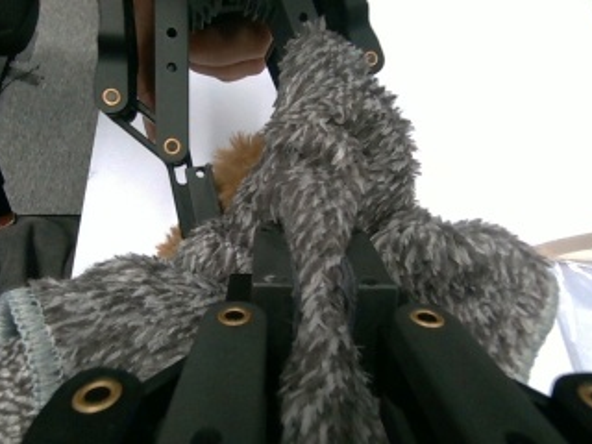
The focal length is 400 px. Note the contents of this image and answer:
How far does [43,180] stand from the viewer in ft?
3.236

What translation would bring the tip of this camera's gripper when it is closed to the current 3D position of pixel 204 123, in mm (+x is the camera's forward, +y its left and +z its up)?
(174, 67, 80)

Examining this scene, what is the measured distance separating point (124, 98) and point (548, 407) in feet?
0.402

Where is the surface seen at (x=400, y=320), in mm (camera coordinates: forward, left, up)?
(70, -18, -17)

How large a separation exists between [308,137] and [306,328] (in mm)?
45

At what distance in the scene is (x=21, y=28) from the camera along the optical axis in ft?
0.895

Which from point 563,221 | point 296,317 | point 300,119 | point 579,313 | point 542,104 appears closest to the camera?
point 296,317

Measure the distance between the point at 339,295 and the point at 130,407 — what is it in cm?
4.2

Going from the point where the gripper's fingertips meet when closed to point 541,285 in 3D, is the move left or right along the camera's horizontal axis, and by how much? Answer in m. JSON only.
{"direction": "right", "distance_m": 0.052}

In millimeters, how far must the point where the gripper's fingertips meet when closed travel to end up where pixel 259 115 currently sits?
209

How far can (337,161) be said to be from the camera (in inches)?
3.78

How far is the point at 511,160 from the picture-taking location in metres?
0.325

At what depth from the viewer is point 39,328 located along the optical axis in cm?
7.4

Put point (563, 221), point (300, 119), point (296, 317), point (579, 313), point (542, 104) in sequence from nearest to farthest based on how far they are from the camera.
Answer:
point (296, 317)
point (300, 119)
point (579, 313)
point (563, 221)
point (542, 104)

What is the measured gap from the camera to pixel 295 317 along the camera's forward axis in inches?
3.03

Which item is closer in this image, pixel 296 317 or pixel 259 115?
pixel 296 317

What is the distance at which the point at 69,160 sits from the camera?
3.376 feet

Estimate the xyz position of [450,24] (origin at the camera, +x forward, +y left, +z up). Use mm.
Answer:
(397, -148, 190)

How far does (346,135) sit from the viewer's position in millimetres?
99

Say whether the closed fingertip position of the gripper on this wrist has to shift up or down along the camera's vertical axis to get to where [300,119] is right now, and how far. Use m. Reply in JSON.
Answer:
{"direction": "up", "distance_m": 0.034}

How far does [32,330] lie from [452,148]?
309 mm

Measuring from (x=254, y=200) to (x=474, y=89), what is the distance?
1.053 feet

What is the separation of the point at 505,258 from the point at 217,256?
0.065 metres

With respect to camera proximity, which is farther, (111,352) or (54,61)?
(54,61)

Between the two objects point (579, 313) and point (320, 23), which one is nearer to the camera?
point (320, 23)

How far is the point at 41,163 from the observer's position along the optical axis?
100.6cm

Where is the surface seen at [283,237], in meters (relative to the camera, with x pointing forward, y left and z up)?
(0.092, 0.003, -0.004)
